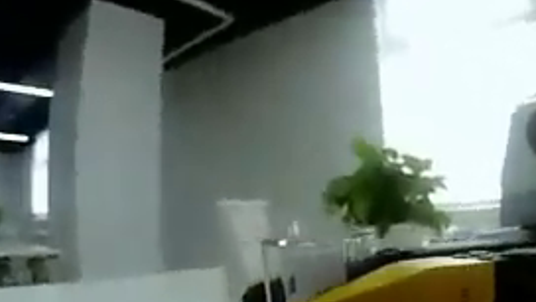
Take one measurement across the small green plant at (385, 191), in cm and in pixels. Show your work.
Real size ≈ 30.2 cm
Opposite edges: (339, 177), (438, 209)
Apparent size = √((438 - 339)² + (209 - 177)²) = 104 px
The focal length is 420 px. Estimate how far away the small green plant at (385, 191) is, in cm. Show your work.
Distance from the camera = focal length × real size / apparent size = 420 × 30.2 / 104 = 122.0 cm
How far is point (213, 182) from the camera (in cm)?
346.6
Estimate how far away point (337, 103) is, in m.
2.904
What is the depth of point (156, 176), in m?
2.939
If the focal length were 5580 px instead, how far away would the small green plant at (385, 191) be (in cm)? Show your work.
Distance from the camera = focal length × real size / apparent size = 5580 × 30.2 / 104 = 1620.3 cm
